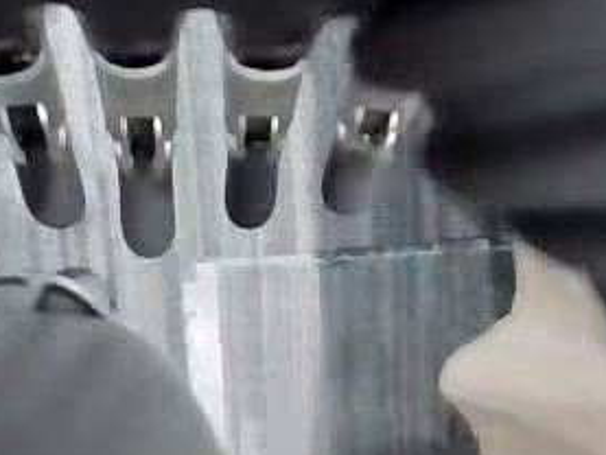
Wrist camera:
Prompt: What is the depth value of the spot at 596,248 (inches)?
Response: 3.0

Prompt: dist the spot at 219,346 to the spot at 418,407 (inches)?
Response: 8.2

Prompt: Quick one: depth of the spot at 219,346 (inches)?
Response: 23.5

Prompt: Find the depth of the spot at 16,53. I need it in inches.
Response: 4.2

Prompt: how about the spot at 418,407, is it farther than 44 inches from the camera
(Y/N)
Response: N.

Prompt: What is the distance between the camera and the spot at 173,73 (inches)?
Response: 5.1

